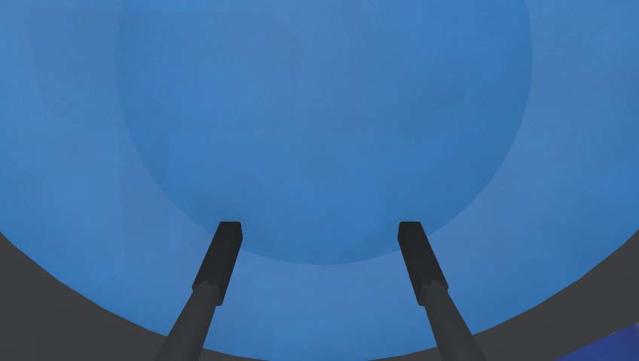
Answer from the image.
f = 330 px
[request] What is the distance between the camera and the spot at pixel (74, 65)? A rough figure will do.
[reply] 0.09 meters, roughly.
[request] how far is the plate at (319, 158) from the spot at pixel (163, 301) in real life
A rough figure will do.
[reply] Roughly 0.09 meters in a straight line.
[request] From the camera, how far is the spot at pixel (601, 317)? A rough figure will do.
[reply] 0.17 meters, roughly.
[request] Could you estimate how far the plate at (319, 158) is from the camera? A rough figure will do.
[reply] 0.11 meters, roughly.
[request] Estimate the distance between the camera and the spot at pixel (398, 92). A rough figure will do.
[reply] It's about 0.10 meters away.
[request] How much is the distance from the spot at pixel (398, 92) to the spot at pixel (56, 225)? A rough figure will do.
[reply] Around 0.12 meters, point to point.
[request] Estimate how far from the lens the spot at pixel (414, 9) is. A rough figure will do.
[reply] Estimated at 0.09 meters.
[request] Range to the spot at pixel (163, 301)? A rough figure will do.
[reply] Close to 0.14 meters.
